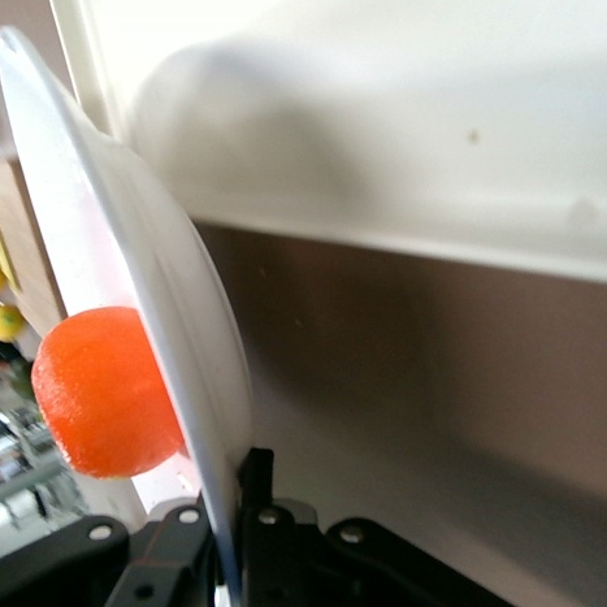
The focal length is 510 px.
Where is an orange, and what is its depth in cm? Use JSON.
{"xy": [102, 395], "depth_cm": 16.7}
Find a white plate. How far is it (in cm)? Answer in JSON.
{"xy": [94, 190], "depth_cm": 10.2}
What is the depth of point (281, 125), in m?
0.155
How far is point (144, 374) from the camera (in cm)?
17.2
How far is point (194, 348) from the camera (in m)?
0.115
